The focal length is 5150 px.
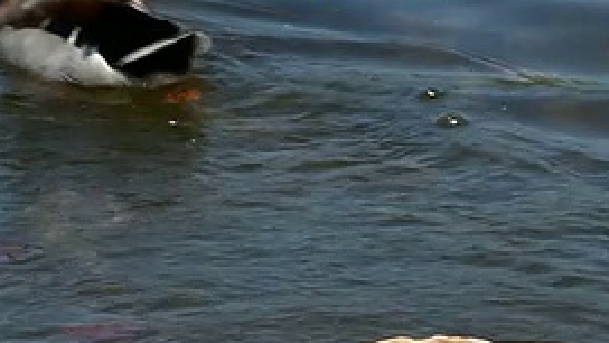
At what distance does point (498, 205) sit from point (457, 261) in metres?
0.82

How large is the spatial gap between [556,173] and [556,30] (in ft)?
9.15

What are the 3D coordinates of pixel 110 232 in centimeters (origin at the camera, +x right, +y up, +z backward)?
(-52, -16, -1382)

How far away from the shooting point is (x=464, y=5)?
699 inches

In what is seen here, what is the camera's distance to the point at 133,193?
14575 mm

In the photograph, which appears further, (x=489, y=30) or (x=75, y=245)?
(x=489, y=30)

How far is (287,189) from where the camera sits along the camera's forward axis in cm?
1432

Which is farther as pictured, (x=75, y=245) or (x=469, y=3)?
(x=469, y=3)

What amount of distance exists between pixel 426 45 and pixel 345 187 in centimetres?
252

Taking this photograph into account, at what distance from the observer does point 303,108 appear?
15.7 m

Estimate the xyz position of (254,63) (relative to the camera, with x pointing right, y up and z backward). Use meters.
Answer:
(-0.16, 0.35, -16.72)

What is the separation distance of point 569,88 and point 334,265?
10.2 ft

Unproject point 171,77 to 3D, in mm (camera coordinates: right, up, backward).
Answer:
(-429, 303, -16600)

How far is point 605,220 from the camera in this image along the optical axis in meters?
13.8

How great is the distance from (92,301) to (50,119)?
341cm

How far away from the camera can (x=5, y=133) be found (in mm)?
15604

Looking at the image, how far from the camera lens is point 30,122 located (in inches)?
628

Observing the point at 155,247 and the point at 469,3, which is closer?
the point at 155,247

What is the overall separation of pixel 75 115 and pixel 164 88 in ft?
1.18

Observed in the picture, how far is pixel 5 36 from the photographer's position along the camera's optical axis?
56.1 ft

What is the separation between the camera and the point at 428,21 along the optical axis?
1739 centimetres
